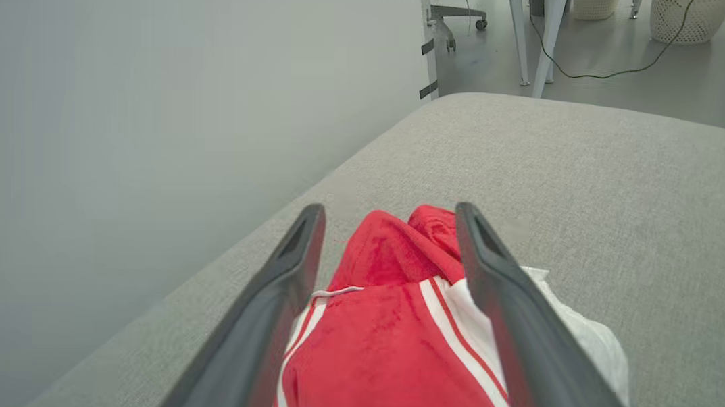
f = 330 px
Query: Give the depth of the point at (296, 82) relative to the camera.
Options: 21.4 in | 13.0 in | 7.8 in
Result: 21.4 in
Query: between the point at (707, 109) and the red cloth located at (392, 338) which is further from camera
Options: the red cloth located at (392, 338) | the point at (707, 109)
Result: the point at (707, 109)
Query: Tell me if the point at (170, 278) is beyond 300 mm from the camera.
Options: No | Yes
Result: Yes
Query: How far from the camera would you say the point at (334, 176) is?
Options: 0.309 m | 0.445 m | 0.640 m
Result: 0.445 m
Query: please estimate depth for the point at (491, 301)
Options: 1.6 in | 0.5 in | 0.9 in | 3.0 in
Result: 3.0 in
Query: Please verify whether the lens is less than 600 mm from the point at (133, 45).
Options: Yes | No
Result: Yes
